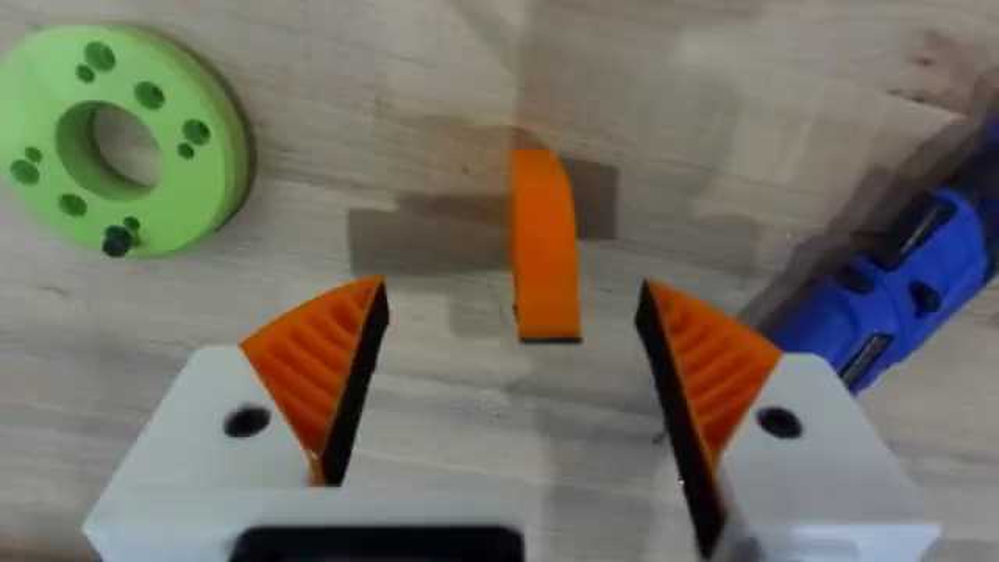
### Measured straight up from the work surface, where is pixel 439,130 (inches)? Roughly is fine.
0 inches

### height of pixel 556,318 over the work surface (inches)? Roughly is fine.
4 inches

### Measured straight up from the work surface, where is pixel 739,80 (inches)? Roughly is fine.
0 inches

